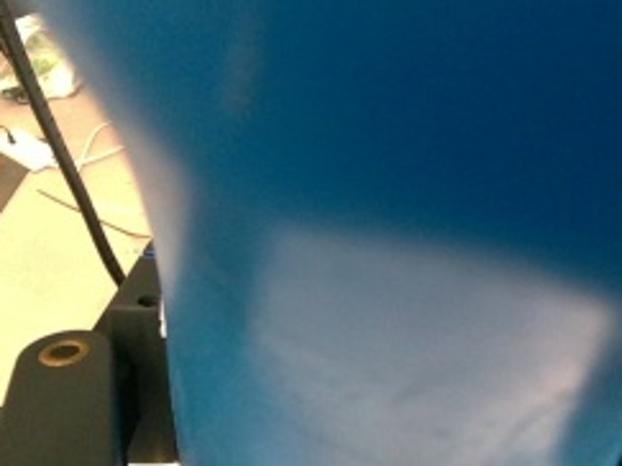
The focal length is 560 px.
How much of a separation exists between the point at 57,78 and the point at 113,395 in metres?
2.16

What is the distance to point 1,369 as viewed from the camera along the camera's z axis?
107.0 cm

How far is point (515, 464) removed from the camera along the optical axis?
67mm

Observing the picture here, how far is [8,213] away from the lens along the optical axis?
56.43 inches

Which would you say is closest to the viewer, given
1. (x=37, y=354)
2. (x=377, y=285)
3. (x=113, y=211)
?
(x=377, y=285)

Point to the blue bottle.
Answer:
(462, 172)

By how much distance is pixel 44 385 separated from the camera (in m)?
0.07

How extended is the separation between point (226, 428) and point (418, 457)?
0.96 inches

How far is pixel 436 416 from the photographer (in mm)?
62

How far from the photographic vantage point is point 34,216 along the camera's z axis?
1.42 m

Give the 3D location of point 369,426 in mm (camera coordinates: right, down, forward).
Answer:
(7, 22, 64)

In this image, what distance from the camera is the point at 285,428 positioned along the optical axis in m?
0.07

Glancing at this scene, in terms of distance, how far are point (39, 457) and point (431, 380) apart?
4.3cm

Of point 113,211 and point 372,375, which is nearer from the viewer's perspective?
point 372,375

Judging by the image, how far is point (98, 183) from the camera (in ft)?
5.02

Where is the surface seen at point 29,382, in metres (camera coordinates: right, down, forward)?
(-0.036, 0.019, 0.070)

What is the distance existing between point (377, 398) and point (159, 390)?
4.0cm
